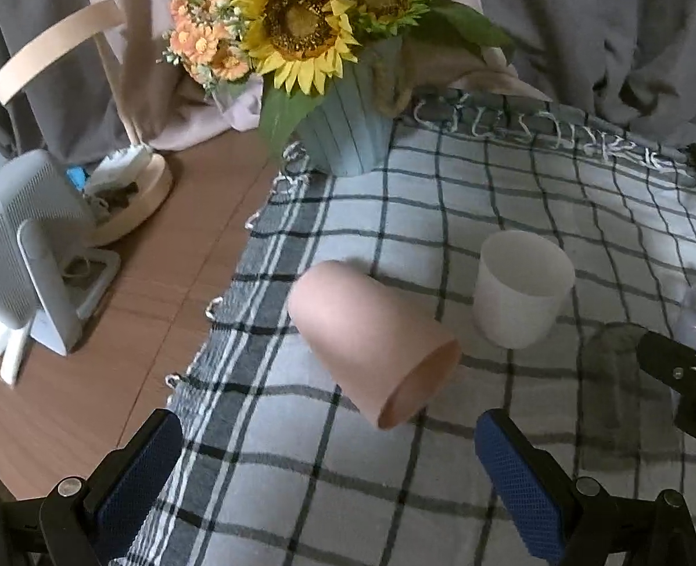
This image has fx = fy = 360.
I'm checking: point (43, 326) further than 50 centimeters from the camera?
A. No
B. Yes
A
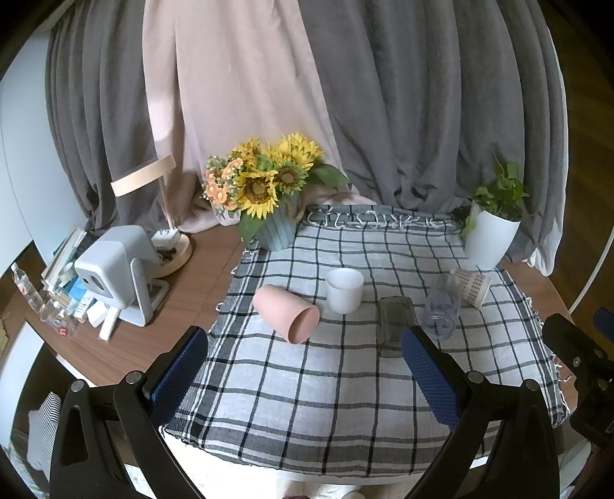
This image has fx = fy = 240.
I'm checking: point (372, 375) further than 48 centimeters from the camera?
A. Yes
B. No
B
